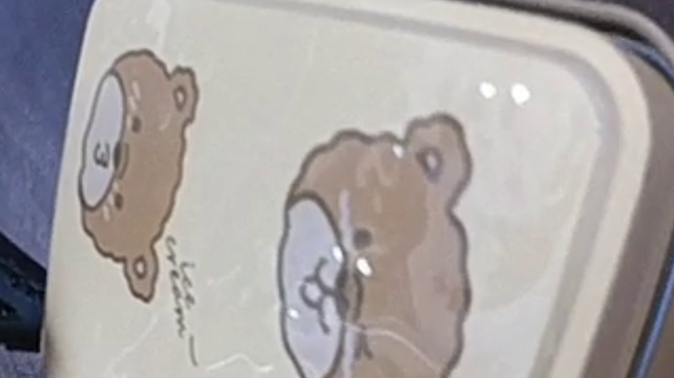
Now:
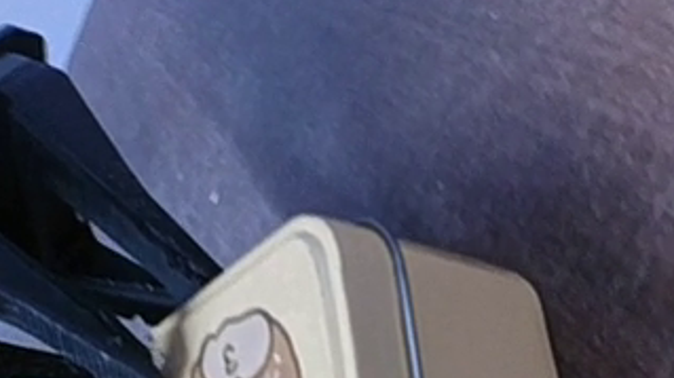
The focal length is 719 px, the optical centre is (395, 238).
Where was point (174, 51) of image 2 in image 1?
out of view
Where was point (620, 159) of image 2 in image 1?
hidden
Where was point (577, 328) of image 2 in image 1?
hidden
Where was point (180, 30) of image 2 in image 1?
out of view
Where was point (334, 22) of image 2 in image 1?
out of view
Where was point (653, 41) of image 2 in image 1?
out of view
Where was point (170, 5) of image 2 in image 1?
out of view
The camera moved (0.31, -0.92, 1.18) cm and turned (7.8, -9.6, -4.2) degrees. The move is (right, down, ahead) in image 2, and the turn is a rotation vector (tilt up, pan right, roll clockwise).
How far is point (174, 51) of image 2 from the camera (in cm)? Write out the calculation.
Match in image 1: out of view, so can't triangulate
Estimated depth ≈ 33.5 cm
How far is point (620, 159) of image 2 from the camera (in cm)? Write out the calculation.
Match in image 1: hidden, so can't triangulate
Estimated depth ≈ 13.4 cm
